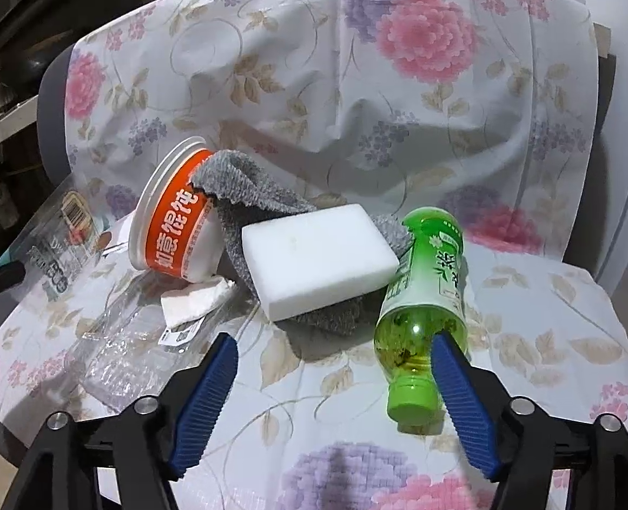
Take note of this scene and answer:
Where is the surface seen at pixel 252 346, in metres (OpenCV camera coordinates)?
(-0.051, 0.075, 0.265)

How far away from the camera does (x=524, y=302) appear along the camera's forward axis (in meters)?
0.266

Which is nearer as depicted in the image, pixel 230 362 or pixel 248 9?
pixel 230 362

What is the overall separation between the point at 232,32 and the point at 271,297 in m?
0.306

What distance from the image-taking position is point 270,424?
0.206 meters

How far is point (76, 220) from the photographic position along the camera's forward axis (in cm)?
26.4

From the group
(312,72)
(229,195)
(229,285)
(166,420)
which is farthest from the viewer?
(312,72)

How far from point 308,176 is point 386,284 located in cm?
19.7

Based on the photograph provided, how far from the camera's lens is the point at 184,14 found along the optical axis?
0.311m

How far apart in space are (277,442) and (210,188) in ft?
0.603

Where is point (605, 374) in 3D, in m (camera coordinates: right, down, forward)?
(0.227, 0.096, 0.174)

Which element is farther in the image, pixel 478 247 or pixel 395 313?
pixel 478 247

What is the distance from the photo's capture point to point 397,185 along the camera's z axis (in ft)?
1.232

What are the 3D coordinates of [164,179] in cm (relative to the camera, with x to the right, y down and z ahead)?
(-12.2, -6.1, 24.8)

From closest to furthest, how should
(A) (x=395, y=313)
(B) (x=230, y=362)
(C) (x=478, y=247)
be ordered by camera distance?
(B) (x=230, y=362) → (A) (x=395, y=313) → (C) (x=478, y=247)

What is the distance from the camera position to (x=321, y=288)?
0.735ft

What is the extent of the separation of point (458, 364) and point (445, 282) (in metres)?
0.146

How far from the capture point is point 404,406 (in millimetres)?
171

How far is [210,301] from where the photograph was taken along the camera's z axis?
0.914 feet

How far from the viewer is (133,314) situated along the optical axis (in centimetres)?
30.6

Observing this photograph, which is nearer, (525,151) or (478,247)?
(525,151)

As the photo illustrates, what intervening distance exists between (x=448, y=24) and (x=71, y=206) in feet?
1.401

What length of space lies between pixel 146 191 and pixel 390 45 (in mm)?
281
